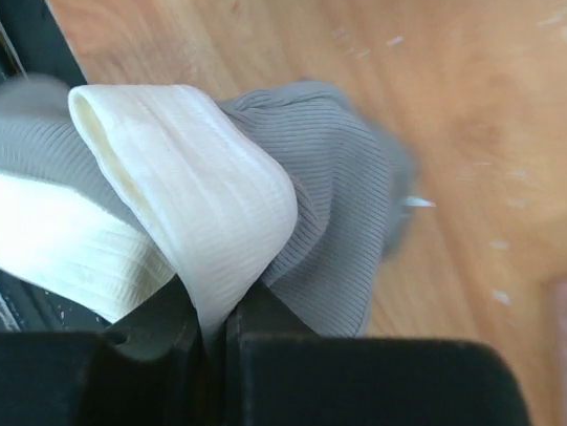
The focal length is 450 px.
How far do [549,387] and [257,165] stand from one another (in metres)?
0.211

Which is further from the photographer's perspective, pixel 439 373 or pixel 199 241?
pixel 199 241

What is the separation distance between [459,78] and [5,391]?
21.5 cm

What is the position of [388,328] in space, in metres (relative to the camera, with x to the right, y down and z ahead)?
(0.052, 0.058, 0.233)

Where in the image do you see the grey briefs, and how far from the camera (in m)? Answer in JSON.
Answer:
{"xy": [325, 177], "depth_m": 0.149}

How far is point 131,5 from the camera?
19.9 cm

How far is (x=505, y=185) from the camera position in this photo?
218 mm

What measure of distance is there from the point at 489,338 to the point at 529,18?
0.150 metres

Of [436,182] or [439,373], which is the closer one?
[439,373]

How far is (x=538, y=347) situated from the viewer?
235 mm

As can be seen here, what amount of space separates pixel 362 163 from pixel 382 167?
11 millimetres

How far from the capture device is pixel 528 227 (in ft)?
0.728

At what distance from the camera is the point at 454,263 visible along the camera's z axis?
0.226m

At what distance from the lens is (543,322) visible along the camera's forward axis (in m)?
0.233

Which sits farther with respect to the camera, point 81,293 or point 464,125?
point 464,125

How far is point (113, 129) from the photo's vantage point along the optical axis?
9.6 centimetres

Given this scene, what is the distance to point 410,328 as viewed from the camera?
9.19 inches

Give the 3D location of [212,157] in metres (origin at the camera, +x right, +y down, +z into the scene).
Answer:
(-0.018, -0.014, 0.110)
